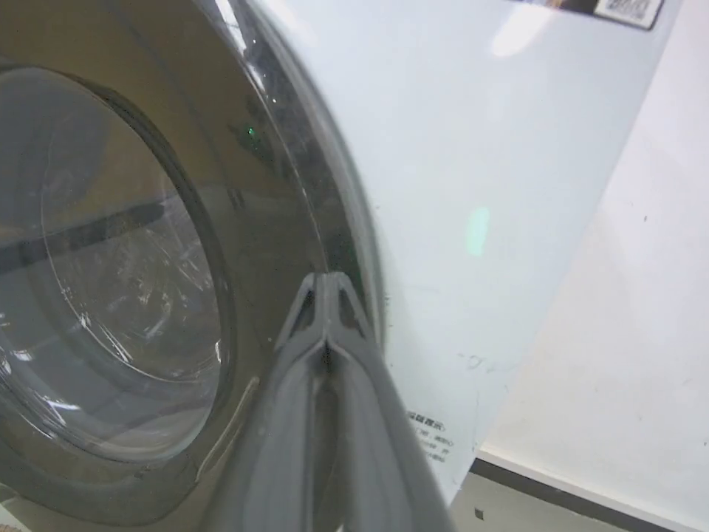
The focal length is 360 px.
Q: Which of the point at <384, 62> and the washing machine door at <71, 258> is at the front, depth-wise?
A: Between the point at <384, 62> and the washing machine door at <71, 258>, the lens is nearest to the point at <384, 62>.
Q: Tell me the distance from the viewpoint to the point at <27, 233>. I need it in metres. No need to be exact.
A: The point at <27, 233> is at a depth of 0.27 m.
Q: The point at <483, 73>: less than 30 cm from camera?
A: yes
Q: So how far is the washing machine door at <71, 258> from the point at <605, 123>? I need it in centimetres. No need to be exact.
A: Measured in 3D, the distance from the washing machine door at <71, 258> to the point at <605, 123> is 36 cm.
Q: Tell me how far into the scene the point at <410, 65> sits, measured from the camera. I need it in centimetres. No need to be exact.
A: Looking through the camera, the point at <410, 65> is about 15 cm away.
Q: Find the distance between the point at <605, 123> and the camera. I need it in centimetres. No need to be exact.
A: The distance between the lens and the point at <605, 123> is 14 cm.
